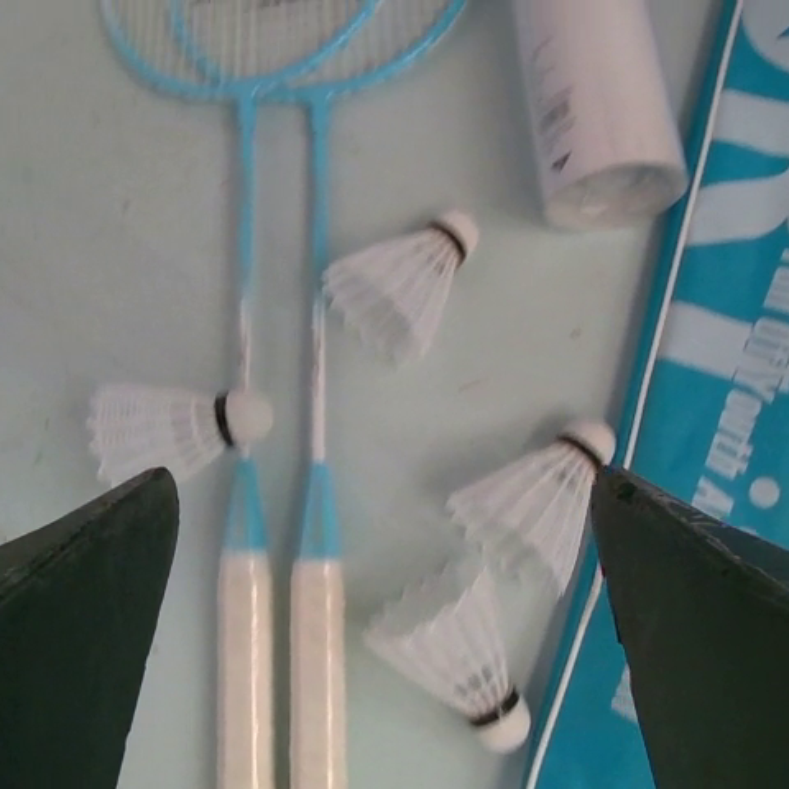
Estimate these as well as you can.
what's the side-to-side gap from the fingers to the white feathered shuttlecock at (163,428)
Tell me briefly.
Answer:
10.4 centimeters left, approximately.
Camera distance of the white feathered shuttlecock at (163,428)? Tell me briefly.
Answer:
The white feathered shuttlecock at (163,428) sits about 32.8 centimeters away.
